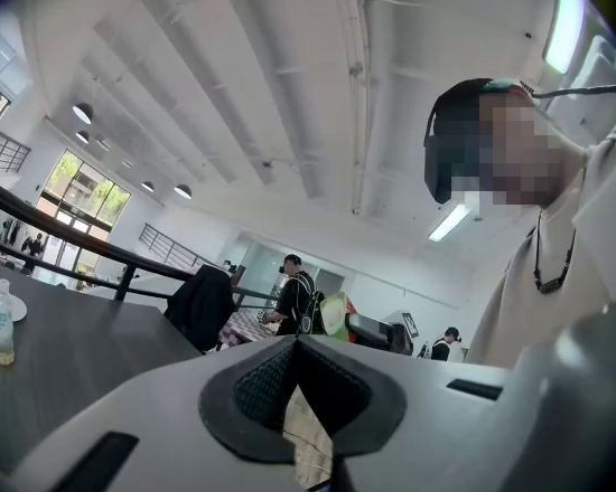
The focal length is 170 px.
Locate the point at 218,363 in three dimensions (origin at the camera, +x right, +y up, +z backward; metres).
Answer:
(-0.041, -0.055, -0.063)

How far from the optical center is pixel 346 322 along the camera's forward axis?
241 mm

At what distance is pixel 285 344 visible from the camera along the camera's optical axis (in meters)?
0.091

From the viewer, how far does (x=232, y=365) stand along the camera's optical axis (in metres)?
0.064

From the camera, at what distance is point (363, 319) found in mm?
244

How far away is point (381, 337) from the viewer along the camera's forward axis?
0.798 feet

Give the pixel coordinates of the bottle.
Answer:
[3, 323]

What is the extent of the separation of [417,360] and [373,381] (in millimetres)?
28

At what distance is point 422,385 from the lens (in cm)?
4.8

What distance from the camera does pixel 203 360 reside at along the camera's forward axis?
0.063m

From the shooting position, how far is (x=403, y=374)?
0.188ft

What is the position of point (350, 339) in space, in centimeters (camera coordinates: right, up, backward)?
(6.6, -14.4, -23.8)
